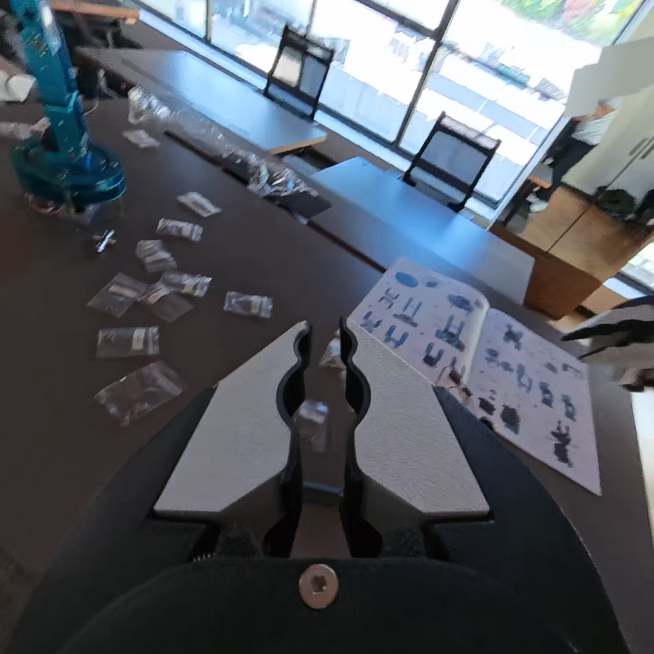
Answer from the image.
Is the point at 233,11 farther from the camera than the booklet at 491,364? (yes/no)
Yes.

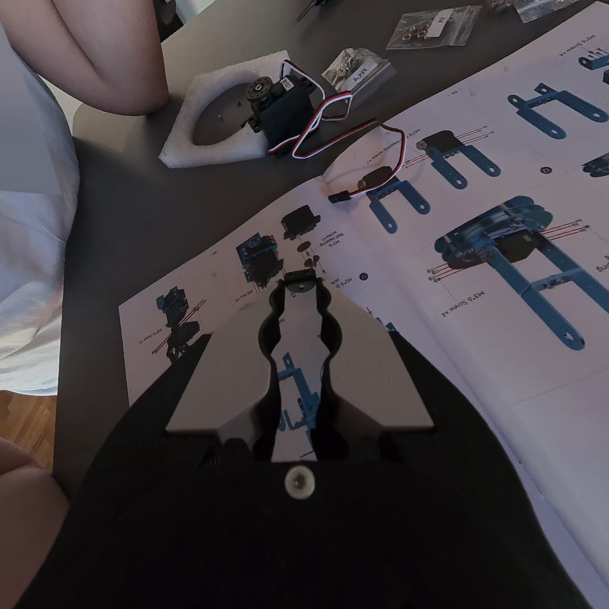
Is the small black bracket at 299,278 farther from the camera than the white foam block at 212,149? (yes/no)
No.

